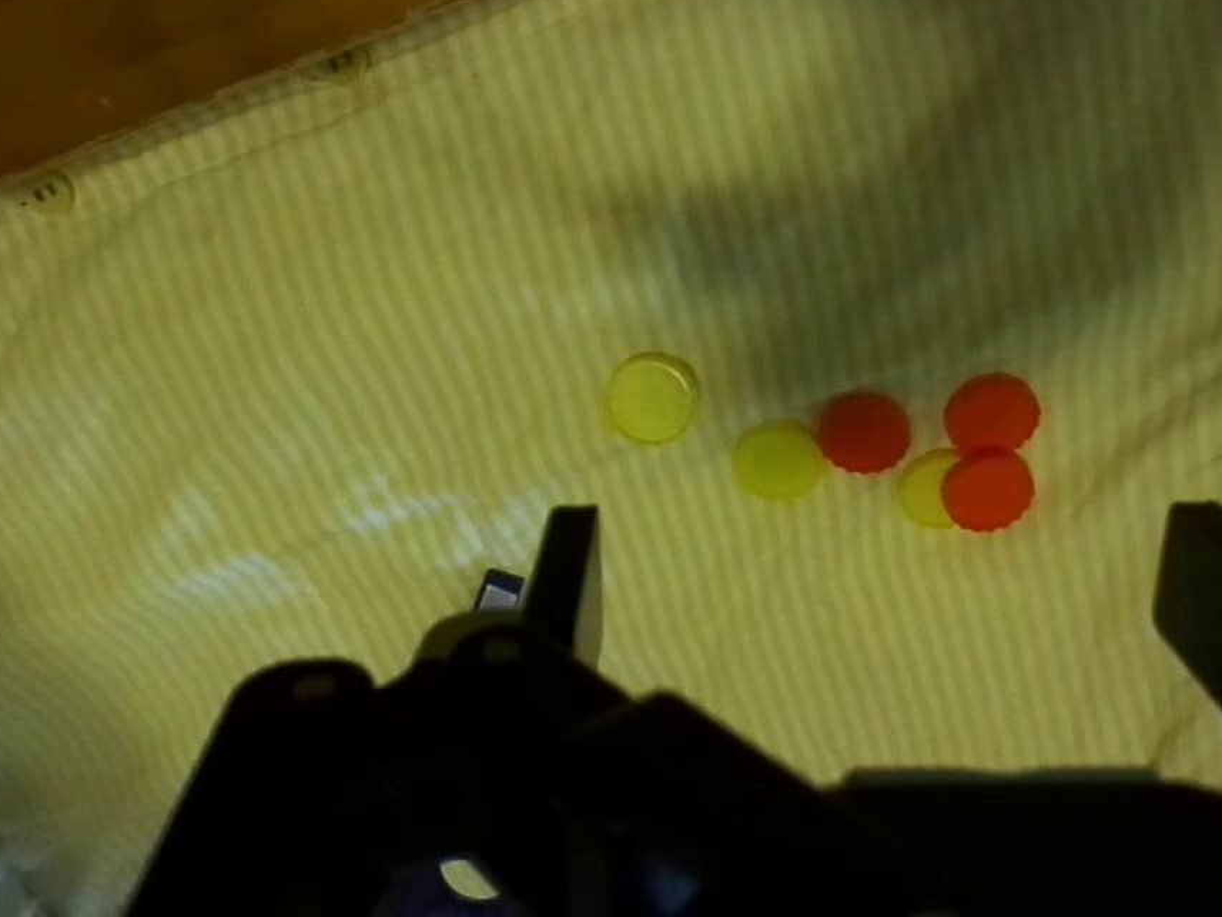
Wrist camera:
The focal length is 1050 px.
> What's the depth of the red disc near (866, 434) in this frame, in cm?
approx. 36.7 cm
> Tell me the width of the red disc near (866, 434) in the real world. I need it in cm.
approx. 3.2 cm
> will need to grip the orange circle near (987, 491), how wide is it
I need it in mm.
approx. 32 mm
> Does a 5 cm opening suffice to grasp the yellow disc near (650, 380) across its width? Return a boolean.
true
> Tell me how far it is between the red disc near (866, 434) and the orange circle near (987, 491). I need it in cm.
approx. 4.9 cm
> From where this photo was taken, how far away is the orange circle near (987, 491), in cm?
approx. 37.3 cm
